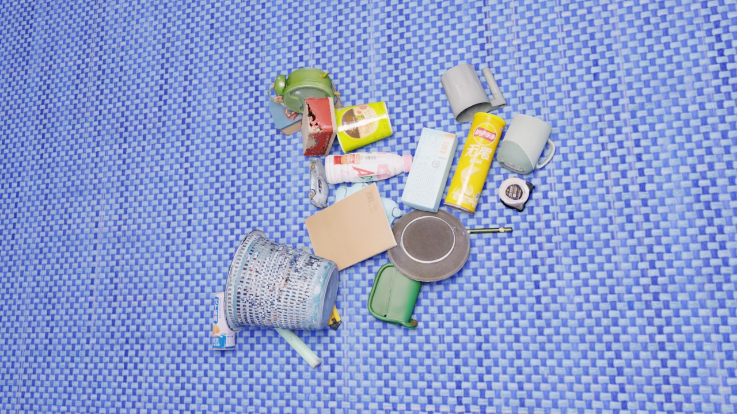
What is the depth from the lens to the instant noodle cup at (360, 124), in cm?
121.9
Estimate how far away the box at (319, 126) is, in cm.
120.5
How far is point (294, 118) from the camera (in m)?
1.26
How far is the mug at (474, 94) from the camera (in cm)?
117.3
